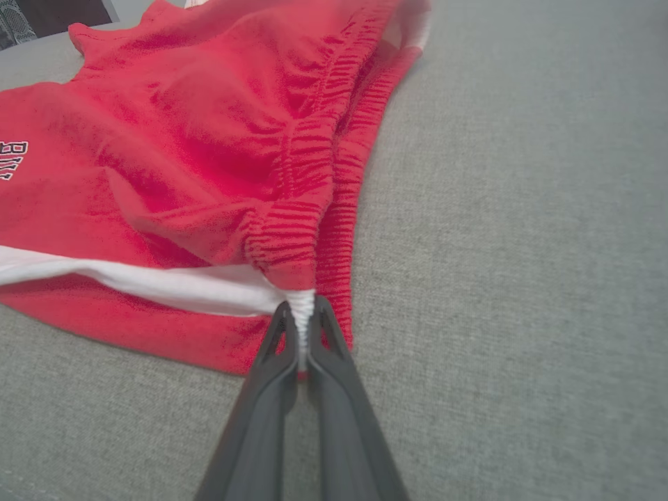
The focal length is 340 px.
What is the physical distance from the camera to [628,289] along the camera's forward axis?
4.11 inches

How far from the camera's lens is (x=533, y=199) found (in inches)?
4.96

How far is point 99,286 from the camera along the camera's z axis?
12.2 centimetres

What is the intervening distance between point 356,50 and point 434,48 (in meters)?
0.072

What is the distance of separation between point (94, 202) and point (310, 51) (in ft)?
0.387

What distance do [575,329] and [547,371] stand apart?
0.049ft

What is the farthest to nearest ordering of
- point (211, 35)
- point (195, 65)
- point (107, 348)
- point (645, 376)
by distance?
point (211, 35)
point (195, 65)
point (107, 348)
point (645, 376)

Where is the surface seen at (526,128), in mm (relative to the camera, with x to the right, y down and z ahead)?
(78, -50, 148)

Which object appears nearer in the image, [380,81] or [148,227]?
[148,227]

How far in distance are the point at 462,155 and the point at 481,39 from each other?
110 millimetres

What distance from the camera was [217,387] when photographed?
104mm

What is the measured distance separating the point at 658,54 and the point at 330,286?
0.677 feet

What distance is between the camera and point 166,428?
101 millimetres

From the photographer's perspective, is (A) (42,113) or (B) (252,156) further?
(A) (42,113)

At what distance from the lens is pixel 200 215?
10.3 centimetres

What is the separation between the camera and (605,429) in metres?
0.088

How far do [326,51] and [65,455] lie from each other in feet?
0.625

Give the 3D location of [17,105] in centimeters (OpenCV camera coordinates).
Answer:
(-19.3, -8.9, 18.4)

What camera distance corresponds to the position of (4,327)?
0.419ft

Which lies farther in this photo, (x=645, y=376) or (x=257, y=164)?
(x=257, y=164)

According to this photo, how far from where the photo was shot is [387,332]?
0.106 m

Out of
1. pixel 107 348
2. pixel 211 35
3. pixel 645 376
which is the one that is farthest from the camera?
pixel 211 35

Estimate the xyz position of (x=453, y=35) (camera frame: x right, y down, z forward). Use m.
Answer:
(0.071, -0.129, 0.210)
